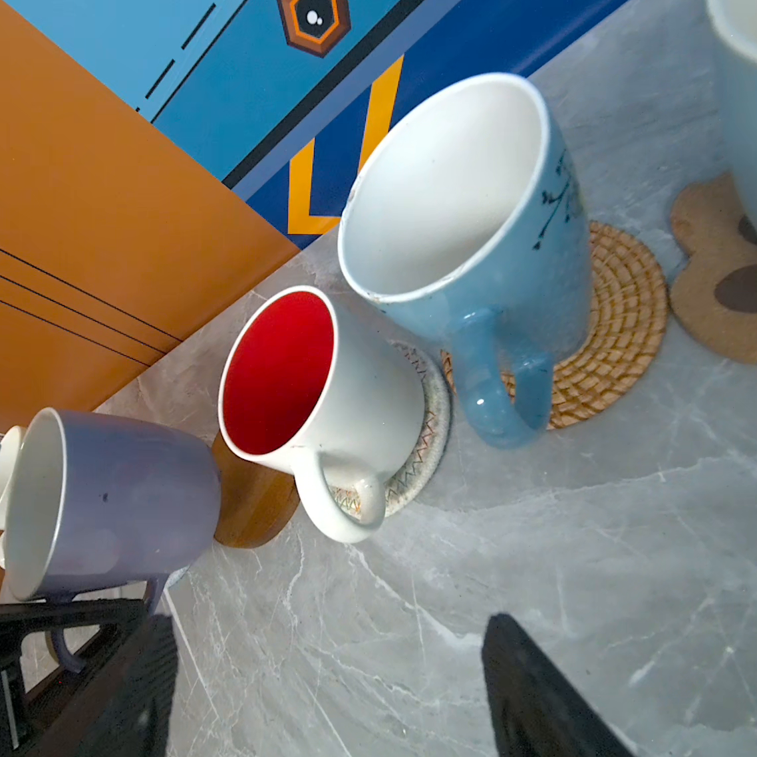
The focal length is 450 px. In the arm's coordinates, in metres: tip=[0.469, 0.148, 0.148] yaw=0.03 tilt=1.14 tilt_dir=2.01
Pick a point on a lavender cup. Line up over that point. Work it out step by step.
Lavender cup: pixel (133, 493)
Spot straight below the gripper: (545, 642)
Offset right in the image ≈ -0.151 m
Offset up in the image ≈ 0.064 m
Image right, in the arm's axes = (cos(yaw), sin(yaw)) = (cos(0.03), sin(0.03)) = (1.000, 0.030)
Image up, in the arm's axes = (-sin(yaw), cos(yaw)) = (-0.030, 1.000)
Move = offset right × image right + offset up × image up = -0.151 × (1.000, 0.030) + 0.064 × (-0.030, 1.000) = (-0.153, 0.059) m
Goal = tip + move = (0.469, 0.148) + (-0.153, 0.059) = (0.316, 0.207) m
Distance to move = √((-0.153)² + 0.059²) = 0.164 m
Lined up to begin with (within 0.02 m)? 0.164 ≥ 0.02, so no
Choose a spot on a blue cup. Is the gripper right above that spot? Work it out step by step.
Blue cup: pixel (472, 223)
Spot straight below the gripper: (545, 642)
Offset right in the image ≈ 0.025 m, ignoring height (the point only appears left of the landing spot because of the viewpoint)
Offset up in the image ≈ 0.156 m
Image right, in the arm's axes = (cos(yaw), sin(yaw)) = (cos(0.03), sin(0.03)) = (1.000, 0.030)
Image up, in the arm's axes = (-sin(yaw), cos(yaw)) = (-0.030, 1.000)
Move = offset right × image right + offset up × image up = 0.025 × (1.000, 0.030) + 0.156 × (-0.030, 1.000) = (0.020, 0.157) m
Goal = tip + move = (0.469, 0.148) + (0.020, 0.157) = (0.489, 0.305) m
Distance to move = √(0.020² + 0.157²) = 0.158 m
Lined up (within 0.02 m)? 0.158 ≥ 0.02, so no
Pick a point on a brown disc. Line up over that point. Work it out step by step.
Brown disc: pixel (255, 509)
Spot straight below the gripper: (545, 642)
Offset right in the image ≈ -0.174 m
Offset up in the image ≈ 0.078 m
Image right, in the arm's axes = (cos(yaw), sin(yaw)) = (cos(0.03), sin(0.03)) = (1.000, 0.030)
Image up, in the arm's axes = (-sin(yaw), cos(yaw)) = (-0.030, 1.000)
Move = offset right × image right + offset up × image up = -0.174 × (1.000, 0.030) + 0.078 × (-0.030, 1.000) = (-0.176, 0.073) m
Goal = tip + move = (0.469, 0.148) + (-0.176, 0.073) = (0.293, 0.221) m
Distance to move = √((-0.176)² + 0.073²) = 0.191 m
Lined up to begin with (within 0.02 m)? 0.191 ≥ 0.02, so no
